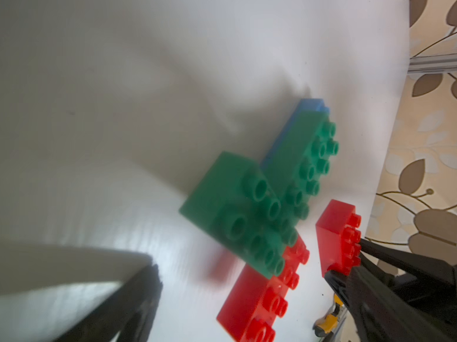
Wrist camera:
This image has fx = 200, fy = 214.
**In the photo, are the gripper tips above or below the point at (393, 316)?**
above

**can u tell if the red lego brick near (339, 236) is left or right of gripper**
right

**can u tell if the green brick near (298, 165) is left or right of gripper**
right

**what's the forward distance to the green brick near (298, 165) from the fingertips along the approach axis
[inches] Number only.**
1.5

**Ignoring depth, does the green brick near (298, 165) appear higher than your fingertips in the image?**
yes

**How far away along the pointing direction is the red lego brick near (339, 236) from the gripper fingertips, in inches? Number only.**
2.0

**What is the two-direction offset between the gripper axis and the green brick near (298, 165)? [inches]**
right 1.0, up 1.5

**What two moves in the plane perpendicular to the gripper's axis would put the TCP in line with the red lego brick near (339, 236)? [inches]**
right 2.6, down 1.0

